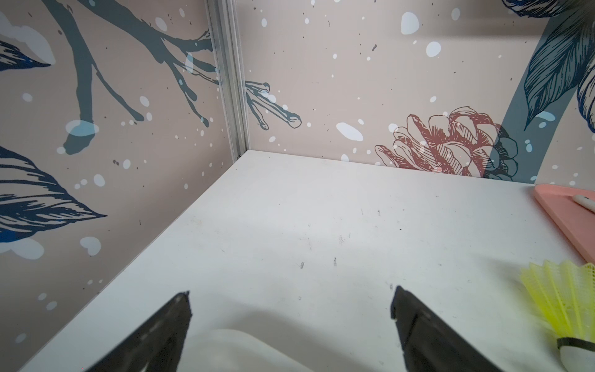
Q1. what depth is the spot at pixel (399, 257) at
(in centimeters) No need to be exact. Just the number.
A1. 26

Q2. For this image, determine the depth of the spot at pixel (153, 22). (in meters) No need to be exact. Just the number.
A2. 0.30

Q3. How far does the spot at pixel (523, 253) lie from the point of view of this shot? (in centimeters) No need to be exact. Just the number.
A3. 26

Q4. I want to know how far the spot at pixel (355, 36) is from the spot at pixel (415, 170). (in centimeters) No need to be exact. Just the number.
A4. 28

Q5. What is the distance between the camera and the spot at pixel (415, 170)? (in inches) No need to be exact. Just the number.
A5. 17

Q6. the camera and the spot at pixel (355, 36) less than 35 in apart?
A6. yep

